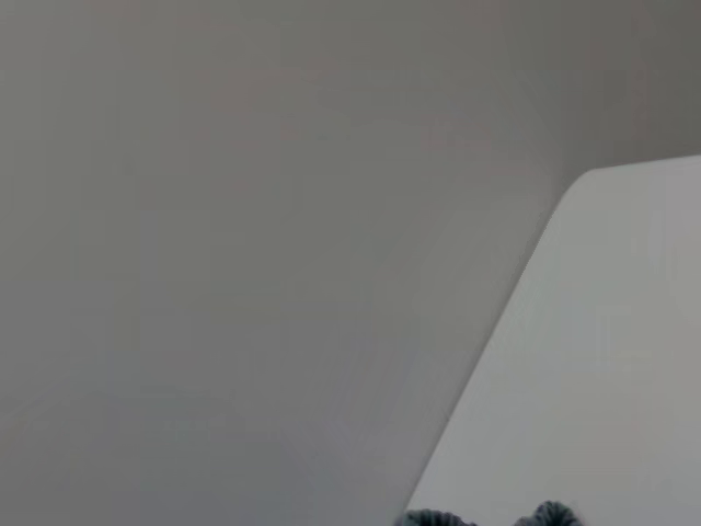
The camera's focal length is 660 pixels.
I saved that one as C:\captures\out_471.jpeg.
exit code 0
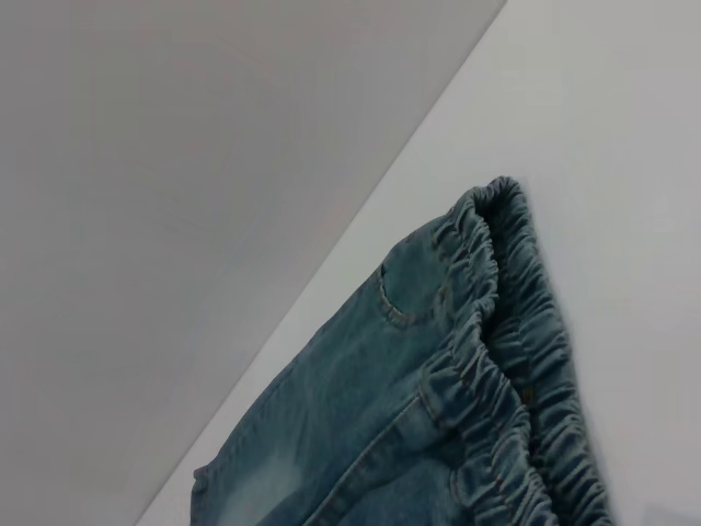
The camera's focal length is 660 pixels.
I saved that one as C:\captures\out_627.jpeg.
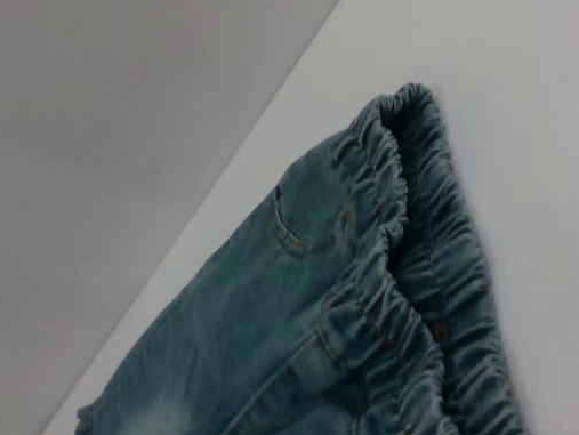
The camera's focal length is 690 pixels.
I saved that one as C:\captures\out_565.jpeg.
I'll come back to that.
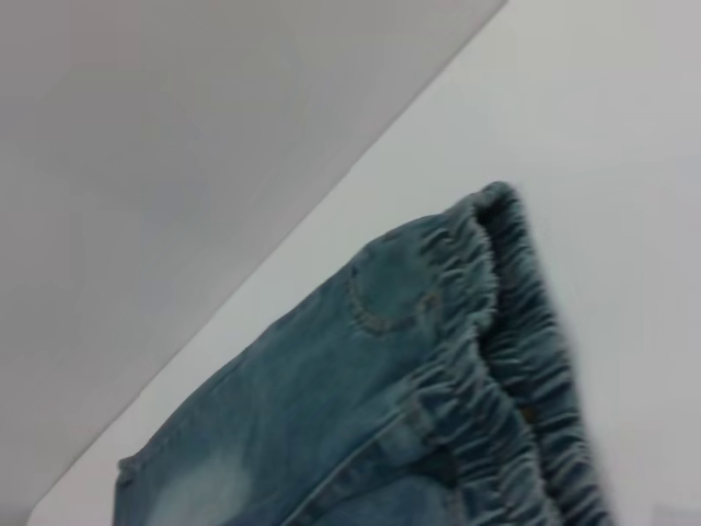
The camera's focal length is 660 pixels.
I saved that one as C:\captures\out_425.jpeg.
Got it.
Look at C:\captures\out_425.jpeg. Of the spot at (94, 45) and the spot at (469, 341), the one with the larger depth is the spot at (94, 45).
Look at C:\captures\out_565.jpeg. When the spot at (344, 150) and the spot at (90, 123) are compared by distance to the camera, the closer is the spot at (344, 150).
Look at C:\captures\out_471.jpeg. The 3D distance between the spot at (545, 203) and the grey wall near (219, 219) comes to 24.1 centimeters.
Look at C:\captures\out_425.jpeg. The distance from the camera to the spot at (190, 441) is 55.5 centimeters.
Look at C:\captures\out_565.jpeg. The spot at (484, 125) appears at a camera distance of 29.1 centimeters.
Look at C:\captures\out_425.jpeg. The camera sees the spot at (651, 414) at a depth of 23.9 centimeters.
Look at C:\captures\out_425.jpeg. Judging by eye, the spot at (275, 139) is 50.7 centimeters from the camera.
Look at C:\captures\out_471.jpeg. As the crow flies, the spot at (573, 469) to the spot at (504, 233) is 21.7 centimeters.
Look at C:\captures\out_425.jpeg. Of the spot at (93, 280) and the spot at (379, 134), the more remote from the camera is the spot at (93, 280).
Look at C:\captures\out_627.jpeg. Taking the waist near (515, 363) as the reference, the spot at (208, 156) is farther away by 23.3 centimeters.
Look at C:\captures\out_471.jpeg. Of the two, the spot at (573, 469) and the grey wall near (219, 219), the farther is the grey wall near (219, 219).
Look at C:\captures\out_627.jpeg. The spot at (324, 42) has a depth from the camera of 46.8 centimeters.
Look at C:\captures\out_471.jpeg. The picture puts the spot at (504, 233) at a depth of 49.8 centimeters.
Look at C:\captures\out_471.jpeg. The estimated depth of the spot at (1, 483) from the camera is 43.3 centimeters.
